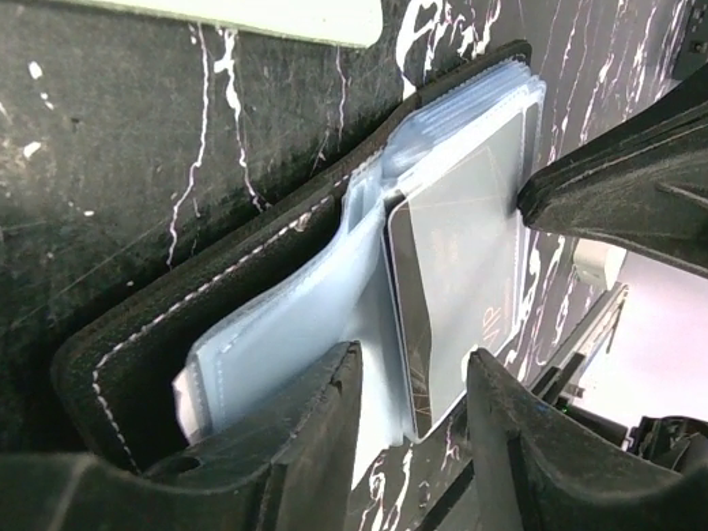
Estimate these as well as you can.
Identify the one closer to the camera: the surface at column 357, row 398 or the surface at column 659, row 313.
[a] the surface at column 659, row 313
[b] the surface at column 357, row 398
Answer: b
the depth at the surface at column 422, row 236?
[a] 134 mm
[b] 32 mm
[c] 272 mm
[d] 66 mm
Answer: a
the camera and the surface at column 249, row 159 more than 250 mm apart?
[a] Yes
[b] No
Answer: b
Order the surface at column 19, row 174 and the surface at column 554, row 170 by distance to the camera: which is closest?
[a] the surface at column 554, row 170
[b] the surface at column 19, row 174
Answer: b
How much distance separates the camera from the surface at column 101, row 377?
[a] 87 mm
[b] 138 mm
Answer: a
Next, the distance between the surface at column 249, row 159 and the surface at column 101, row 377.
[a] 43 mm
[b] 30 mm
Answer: a
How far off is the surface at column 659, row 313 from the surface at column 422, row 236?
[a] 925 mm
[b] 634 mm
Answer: b
